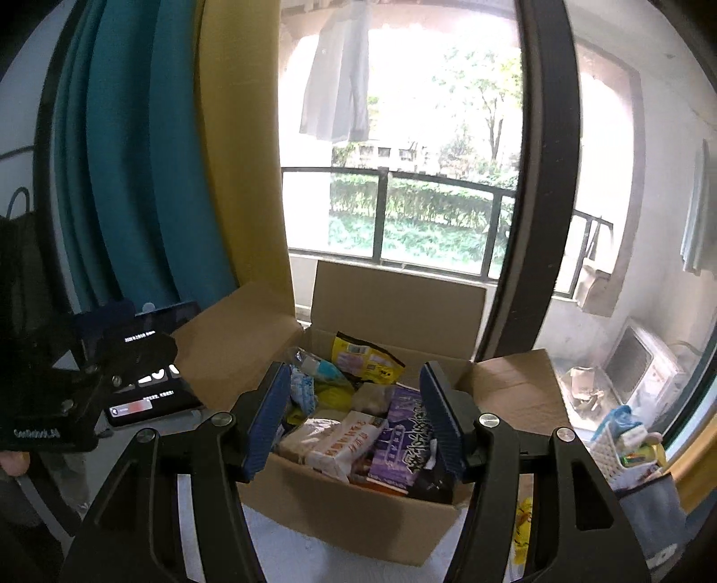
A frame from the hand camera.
**The open brown cardboard box at (340, 515) needs to end up where the yellow foil bag at (364, 358) is; how far left/right, up/down and forward/back should it go by the camera's axes?**
right: 2.8 centimeters; up: 12.1 centimeters; forward: 18.7 centimeters

**From the camera's point of view, does the open brown cardboard box at (340, 515) need to move closer or farther to get to the purple printed packet at (407, 433)?**
farther

